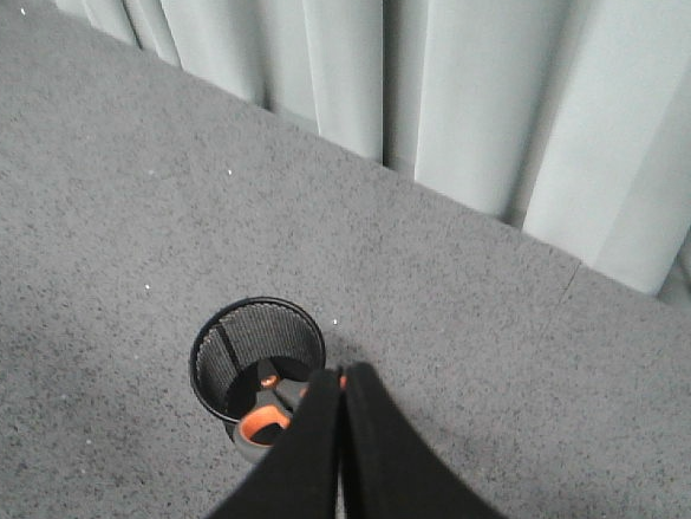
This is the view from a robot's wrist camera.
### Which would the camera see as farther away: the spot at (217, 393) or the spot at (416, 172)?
The spot at (416, 172).

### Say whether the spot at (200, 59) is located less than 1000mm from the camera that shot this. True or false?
True.

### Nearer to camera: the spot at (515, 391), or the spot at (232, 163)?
The spot at (515, 391).

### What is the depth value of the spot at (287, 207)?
About 564mm.

